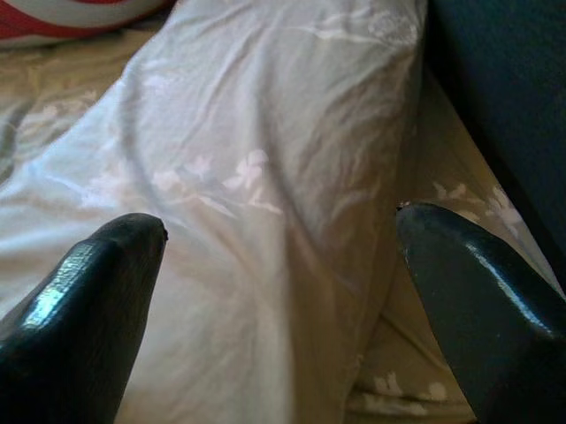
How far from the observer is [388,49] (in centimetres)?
36.6

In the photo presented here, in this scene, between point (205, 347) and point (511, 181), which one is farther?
point (511, 181)

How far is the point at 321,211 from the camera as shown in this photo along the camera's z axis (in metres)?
0.254

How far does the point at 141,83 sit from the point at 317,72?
0.668 feet

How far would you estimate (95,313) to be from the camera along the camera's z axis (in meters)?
0.063

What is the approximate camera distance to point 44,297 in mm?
60

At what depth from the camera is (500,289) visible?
0.065 metres

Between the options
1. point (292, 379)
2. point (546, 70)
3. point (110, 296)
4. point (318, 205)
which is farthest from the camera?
point (546, 70)

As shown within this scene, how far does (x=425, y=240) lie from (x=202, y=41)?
430mm

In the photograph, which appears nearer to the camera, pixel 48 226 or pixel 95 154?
pixel 48 226

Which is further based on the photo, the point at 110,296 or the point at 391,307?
the point at 391,307

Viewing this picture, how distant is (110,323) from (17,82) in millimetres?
743

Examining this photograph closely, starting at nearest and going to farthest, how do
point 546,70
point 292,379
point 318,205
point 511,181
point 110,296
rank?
1. point 110,296
2. point 292,379
3. point 318,205
4. point 546,70
5. point 511,181

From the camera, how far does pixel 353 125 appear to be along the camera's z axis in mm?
304

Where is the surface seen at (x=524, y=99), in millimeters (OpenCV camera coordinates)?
(235, -105, 342)

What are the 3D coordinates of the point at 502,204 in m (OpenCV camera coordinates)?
(0.245, -0.004, 0.392)

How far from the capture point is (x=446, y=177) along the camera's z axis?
1.375 ft

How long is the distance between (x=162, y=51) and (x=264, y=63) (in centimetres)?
15.1

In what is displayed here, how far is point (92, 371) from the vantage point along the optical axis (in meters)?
0.063

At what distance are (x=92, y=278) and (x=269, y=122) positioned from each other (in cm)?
26.2

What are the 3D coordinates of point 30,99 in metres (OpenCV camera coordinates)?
(-0.419, -0.182, 0.595)

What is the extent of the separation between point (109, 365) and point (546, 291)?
0.266 ft

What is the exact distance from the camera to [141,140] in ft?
1.105
